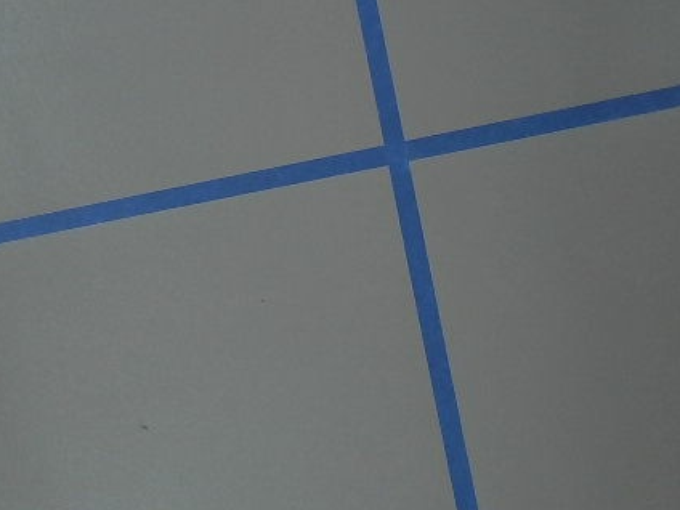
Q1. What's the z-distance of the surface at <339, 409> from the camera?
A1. Somewhere near 14.2 in.

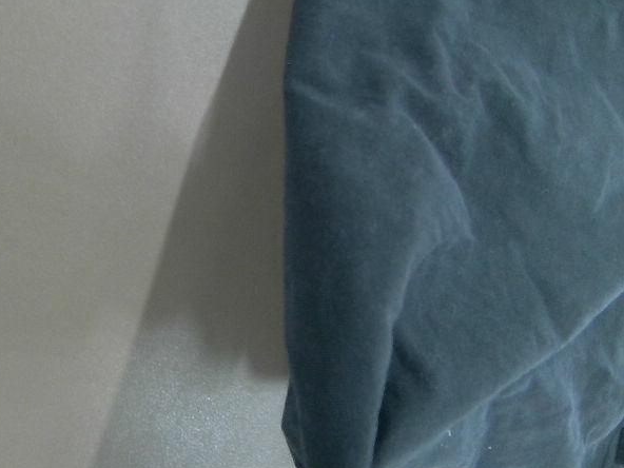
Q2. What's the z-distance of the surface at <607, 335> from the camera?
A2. Somewhere near 11.3 in.

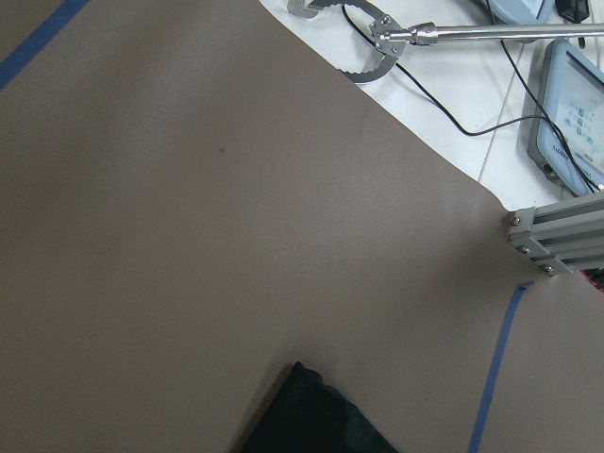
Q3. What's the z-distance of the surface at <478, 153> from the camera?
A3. Somewhere near 21.9 in.

